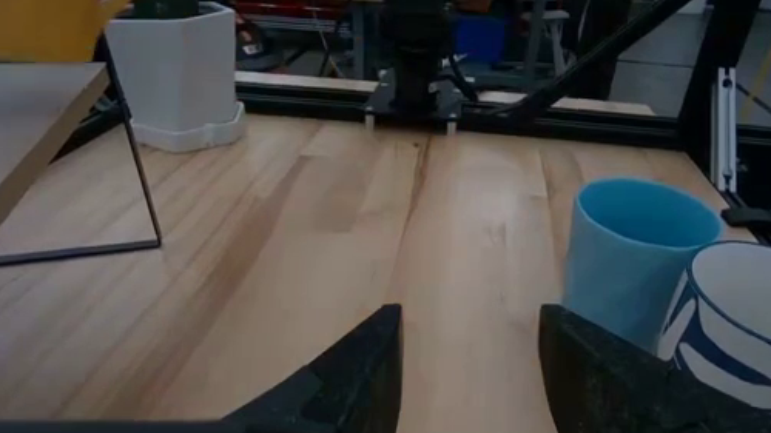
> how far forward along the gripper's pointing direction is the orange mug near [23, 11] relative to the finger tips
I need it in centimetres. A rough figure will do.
~15 centimetres
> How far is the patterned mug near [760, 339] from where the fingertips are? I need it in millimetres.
~152 millimetres
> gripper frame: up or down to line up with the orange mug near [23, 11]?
up
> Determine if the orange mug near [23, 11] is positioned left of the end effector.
yep
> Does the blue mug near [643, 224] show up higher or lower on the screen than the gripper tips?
higher
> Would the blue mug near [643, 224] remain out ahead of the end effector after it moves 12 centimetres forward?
yep
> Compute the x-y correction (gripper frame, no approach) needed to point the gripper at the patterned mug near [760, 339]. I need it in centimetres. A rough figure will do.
right: 12 centimetres, then down: 5 centimetres
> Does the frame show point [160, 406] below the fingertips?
yep
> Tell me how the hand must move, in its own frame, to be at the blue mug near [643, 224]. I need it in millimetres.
right: 136 millimetres, then down: 49 millimetres, then forward: 236 millimetres
